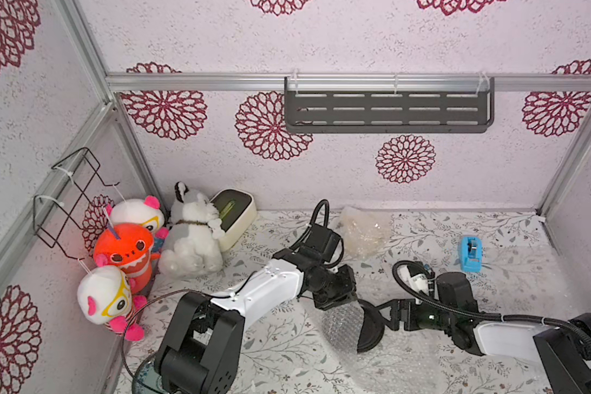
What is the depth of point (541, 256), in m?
1.13
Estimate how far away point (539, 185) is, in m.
1.22
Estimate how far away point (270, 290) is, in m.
0.61
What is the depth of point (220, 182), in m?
1.20
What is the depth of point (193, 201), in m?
1.02
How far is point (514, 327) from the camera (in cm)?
62.4
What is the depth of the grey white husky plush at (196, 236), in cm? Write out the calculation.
Edge pixels: (187, 276), (204, 197)
Actual size ~ 20.8 cm
Size in pixels = sqrt((204 - 187)**2 + (276 - 197)**2) = 81 px
Focal length ~ 400 px
Distance = focal length * actual size / size in pixels = 400 * 20.8 / 81 = 102.7 cm
